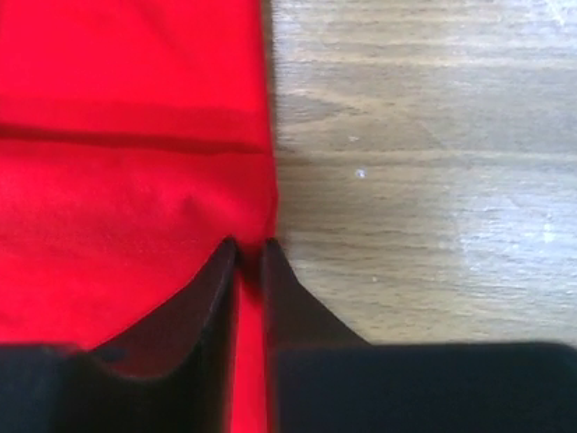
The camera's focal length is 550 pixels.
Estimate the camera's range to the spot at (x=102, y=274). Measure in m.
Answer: Maybe 0.178 meters.
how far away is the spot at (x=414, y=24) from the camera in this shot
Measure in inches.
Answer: Roughly 5.8 inches.
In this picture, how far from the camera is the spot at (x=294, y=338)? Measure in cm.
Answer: 8.3 centimeters.
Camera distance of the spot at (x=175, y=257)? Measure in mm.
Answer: I'd say 169 millimeters.
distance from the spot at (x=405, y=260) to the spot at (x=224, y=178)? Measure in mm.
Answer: They're about 62 millimeters apart.
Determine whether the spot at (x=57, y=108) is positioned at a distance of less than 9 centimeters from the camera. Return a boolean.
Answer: false
